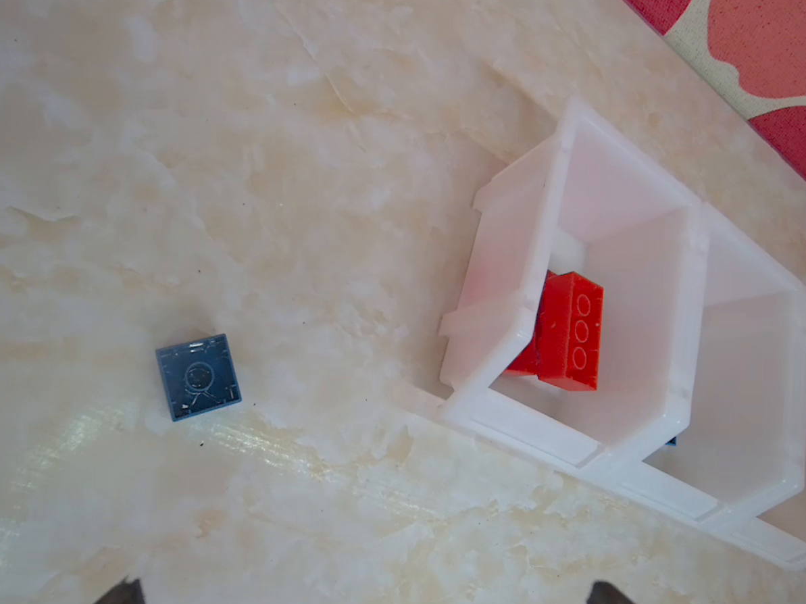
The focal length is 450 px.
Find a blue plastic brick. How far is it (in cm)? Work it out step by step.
Position in the image: (199, 377)
Opposite edges: (190, 342), (207, 410)
Apparent size = √((207 - 190)² + (410 - 342)²) = 70 px
Actual size ≈ 3.2 cm
Distance from the camera = focal length · actual size / apparent size = 450 · 3.2 / 70 = 20.6 cm
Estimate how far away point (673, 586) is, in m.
0.36
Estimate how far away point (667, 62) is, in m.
0.44
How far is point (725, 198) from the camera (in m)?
0.45
